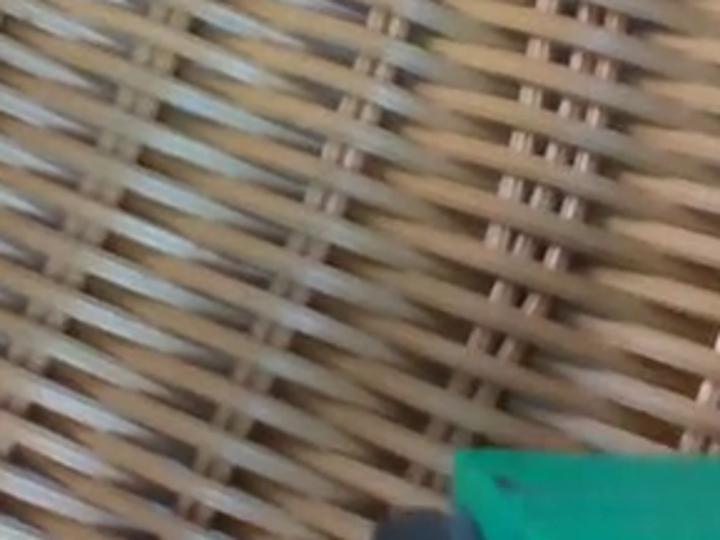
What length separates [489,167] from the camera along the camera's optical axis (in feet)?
0.57

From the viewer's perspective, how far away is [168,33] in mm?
180

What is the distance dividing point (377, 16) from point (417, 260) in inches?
1.15

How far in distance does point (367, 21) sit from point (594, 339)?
4.5 centimetres

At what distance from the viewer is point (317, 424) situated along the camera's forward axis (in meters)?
0.17

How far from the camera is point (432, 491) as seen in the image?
0.17 meters

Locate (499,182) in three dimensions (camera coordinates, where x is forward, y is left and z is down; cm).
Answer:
(17.4, -1.6, -1.0)

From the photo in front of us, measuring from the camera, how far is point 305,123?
0.18 meters

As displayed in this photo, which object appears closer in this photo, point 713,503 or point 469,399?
point 713,503

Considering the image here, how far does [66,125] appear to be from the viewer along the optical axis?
182 mm

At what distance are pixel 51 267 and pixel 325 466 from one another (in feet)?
0.13

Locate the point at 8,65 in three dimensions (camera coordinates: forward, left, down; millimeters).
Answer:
(184, 43, -25)

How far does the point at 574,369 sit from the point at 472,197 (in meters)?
0.02

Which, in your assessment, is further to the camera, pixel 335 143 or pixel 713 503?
pixel 335 143

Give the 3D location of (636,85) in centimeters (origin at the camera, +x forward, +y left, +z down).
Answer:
(17.4, -3.1, -2.1)

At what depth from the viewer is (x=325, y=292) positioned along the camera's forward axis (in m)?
0.17

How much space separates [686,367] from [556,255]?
1.8 centimetres

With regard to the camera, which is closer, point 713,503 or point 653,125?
point 713,503

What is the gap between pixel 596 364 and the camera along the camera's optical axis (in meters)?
0.17

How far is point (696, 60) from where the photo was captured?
172mm

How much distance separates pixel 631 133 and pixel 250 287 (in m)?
0.05
